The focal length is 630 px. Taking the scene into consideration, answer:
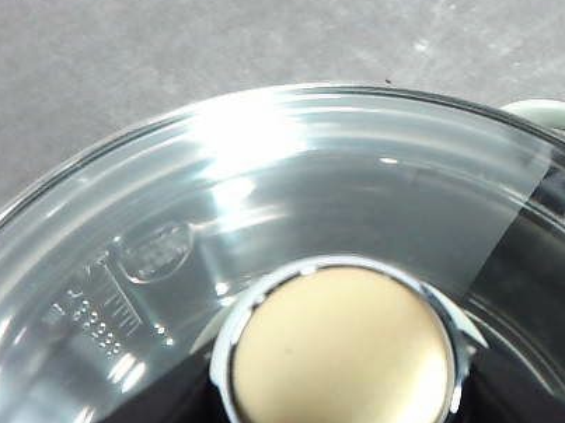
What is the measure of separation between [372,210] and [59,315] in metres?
0.102

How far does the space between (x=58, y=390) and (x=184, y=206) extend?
66 millimetres

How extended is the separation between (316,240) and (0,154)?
0.867 feet

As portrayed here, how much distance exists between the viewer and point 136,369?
20.6 cm

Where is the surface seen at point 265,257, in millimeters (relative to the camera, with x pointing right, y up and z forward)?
(-6, -15, 212)

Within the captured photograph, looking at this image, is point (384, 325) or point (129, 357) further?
point (129, 357)

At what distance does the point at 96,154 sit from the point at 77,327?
0.053 meters

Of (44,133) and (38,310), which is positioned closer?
(38,310)

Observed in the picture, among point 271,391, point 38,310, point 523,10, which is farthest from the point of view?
point 523,10

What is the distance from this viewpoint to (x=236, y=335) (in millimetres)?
109

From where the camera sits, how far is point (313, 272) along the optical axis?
4.41 inches

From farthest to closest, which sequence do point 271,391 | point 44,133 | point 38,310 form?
point 44,133
point 38,310
point 271,391

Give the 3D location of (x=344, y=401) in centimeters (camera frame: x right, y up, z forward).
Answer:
(1.0, -3.0, 9.9)

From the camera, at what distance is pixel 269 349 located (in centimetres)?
10.5

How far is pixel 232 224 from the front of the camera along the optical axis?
212 mm

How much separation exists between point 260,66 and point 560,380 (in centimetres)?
29.9

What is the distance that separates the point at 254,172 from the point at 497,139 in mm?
79

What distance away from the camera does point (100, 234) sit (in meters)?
0.202

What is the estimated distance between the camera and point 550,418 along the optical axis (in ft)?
0.294

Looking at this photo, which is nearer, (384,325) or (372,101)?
(384,325)

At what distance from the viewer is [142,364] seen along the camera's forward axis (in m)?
0.207

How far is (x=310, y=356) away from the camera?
0.103 meters

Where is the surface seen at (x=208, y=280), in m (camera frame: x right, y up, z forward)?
(-0.024, -0.023, 0.211)
